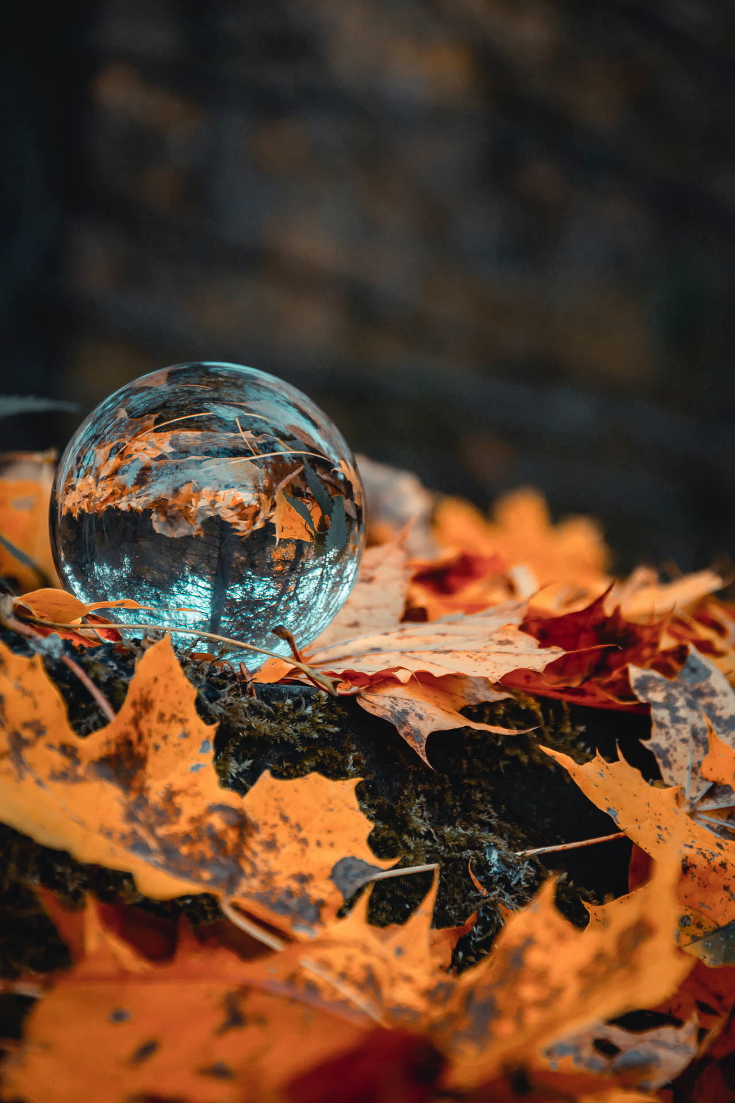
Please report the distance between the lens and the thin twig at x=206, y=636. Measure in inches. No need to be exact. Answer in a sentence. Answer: That's 8 in.
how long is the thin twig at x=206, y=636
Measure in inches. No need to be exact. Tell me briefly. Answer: 3 in, roughly.
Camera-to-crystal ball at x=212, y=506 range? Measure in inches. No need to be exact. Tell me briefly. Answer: 8 in.
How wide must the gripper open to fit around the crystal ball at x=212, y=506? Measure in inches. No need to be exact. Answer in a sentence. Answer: It measures about 3 in.
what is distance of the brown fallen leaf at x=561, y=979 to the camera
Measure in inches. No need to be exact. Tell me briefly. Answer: Looks like 6 in.
